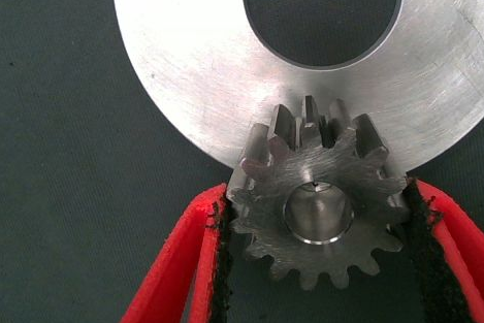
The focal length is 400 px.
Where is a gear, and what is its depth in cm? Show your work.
Position in the image: (302, 220)
Endpoints: (270, 124), (356, 265)
Apparent size = sqrt((356 - 270)^2 + (265 - 124)^2) = 165 px
Actual size ≈ 3.9 cm
Depth = focal length * actual size / apparent size = 400 * 3.9 / 165 = 9.5 cm
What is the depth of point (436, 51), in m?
0.127
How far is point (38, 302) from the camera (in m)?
0.163
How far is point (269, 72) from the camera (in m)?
0.130
